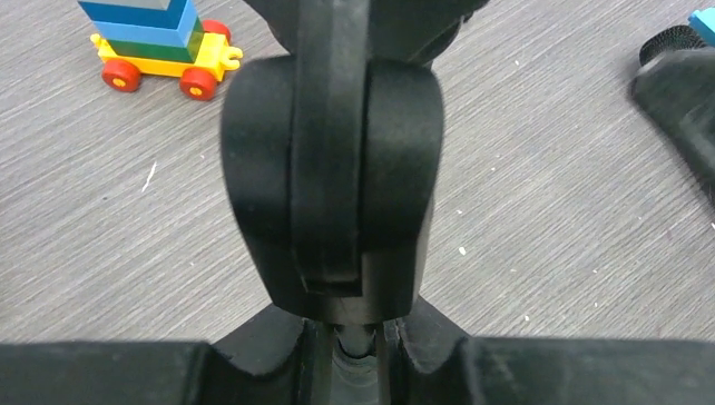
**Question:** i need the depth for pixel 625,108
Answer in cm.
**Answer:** 38.3

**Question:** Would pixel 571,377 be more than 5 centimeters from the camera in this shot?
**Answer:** No.

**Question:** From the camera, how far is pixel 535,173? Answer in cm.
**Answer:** 36.2

